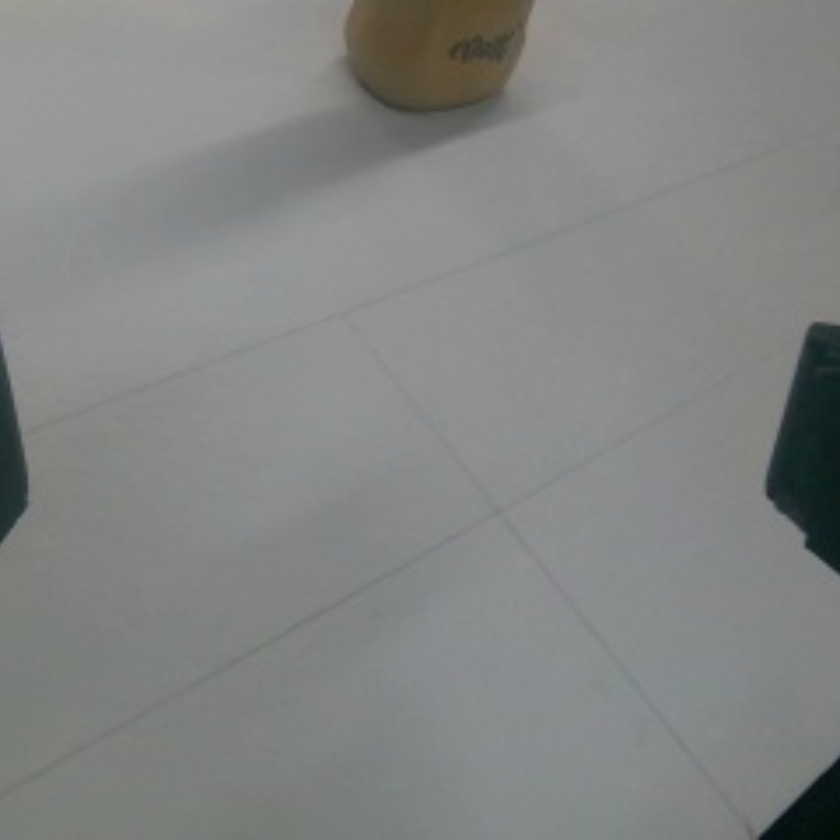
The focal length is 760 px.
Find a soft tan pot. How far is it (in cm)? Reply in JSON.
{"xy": [432, 47], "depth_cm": 33.2}
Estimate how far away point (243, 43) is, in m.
0.37
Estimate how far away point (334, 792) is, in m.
0.19
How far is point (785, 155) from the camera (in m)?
0.39
